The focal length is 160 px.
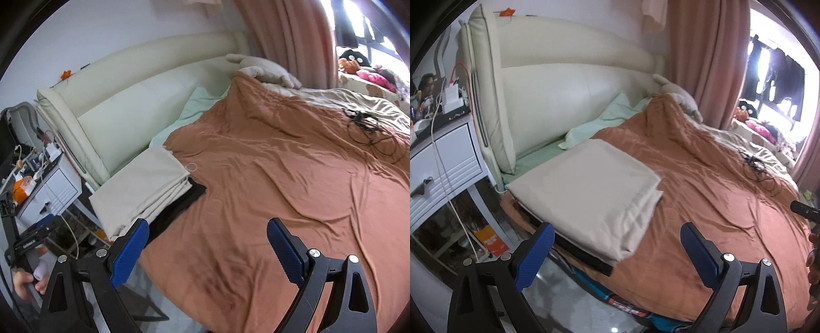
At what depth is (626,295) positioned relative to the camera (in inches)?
11.00

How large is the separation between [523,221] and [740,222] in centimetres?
77.6

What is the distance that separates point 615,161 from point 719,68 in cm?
156.0

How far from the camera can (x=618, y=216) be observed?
295 mm

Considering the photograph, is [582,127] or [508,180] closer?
[508,180]

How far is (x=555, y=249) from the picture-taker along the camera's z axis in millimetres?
362

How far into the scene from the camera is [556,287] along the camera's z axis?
1.846 ft

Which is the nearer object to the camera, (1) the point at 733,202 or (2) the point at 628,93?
(1) the point at 733,202

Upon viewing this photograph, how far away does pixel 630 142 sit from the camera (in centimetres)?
71.1

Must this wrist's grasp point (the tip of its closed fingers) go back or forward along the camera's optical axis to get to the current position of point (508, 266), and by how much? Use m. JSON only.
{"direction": "back", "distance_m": 0.070}

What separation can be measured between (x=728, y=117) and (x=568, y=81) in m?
1.544

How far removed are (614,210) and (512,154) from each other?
17.18 inches

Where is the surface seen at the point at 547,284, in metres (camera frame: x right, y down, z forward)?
(-0.320, 0.499, 0.570)

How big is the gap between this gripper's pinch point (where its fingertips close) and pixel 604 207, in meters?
0.179

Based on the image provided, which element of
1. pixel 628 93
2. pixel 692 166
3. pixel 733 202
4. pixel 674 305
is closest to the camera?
pixel 674 305

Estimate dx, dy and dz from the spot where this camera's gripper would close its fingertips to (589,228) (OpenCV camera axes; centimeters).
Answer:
(-4.5, 5.2, 12.7)

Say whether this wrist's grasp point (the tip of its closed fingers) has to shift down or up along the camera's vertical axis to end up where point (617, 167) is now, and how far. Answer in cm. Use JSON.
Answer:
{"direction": "up", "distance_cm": 6.4}

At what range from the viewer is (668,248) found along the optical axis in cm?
36.6

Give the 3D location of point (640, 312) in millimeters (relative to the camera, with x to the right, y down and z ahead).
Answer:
(82, 435, 368)

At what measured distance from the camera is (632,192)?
0.366 m

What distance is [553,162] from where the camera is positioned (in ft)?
1.317

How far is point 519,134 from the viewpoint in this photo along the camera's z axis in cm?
50.6

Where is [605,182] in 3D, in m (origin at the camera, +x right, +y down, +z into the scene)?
(-0.024, 0.012, 0.372)

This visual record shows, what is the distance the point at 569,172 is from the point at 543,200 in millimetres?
107

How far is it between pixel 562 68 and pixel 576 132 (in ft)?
1.071

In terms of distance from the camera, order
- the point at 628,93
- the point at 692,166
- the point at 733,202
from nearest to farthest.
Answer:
the point at 733,202 < the point at 692,166 < the point at 628,93

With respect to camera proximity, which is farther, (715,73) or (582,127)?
(715,73)
